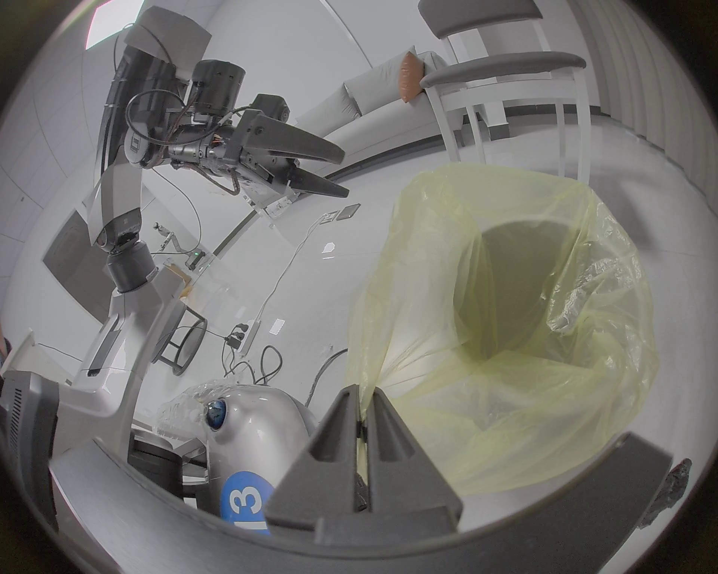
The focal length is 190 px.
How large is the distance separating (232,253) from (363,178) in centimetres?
194.7

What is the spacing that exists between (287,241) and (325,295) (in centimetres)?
79.2

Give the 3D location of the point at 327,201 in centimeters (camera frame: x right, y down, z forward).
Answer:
(-25.4, -69.6, 147.2)

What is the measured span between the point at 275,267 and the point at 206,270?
262.0cm

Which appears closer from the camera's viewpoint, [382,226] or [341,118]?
[382,226]

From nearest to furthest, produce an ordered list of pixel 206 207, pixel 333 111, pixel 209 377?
pixel 209 377
pixel 333 111
pixel 206 207

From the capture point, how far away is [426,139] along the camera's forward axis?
122.7 centimetres

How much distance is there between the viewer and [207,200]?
273.0 centimetres

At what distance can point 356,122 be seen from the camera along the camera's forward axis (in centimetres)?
117.5

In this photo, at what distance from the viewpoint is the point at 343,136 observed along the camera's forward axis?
4.111 ft

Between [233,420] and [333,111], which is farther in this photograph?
[333,111]

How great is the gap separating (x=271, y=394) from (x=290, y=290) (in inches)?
25.64

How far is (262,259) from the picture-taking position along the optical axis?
1.346 m

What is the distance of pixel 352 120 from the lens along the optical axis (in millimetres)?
1471

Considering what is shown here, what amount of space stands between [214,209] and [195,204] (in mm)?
357

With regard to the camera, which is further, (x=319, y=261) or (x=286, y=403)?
(x=319, y=261)

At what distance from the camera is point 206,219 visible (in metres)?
2.844

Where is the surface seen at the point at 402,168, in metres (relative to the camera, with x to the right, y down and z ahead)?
(0.303, -0.817, 1.182)

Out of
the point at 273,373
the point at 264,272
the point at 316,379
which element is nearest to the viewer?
the point at 316,379

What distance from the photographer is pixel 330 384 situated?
1.506 ft

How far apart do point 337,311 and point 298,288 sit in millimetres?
291

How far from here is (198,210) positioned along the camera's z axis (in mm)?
2687

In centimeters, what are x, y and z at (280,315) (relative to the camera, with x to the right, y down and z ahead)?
(-32.4, 11.4, 76.3)
